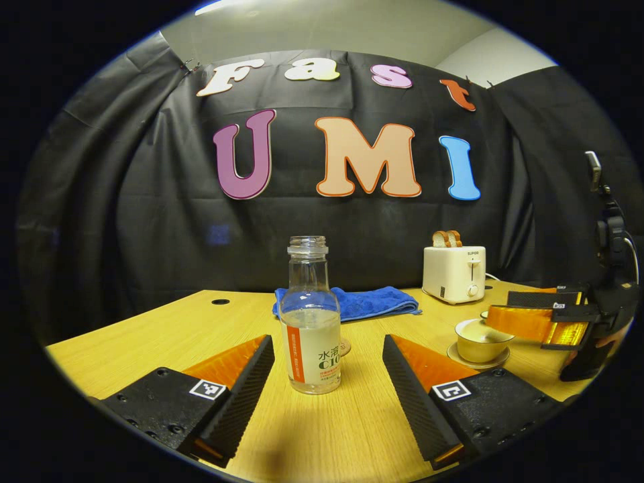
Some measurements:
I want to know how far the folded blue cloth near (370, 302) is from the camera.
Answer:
45.8 centimeters
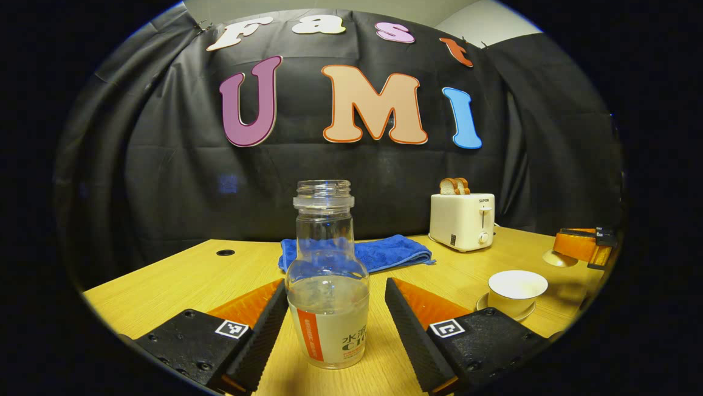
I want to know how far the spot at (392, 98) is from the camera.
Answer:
55.2 centimeters
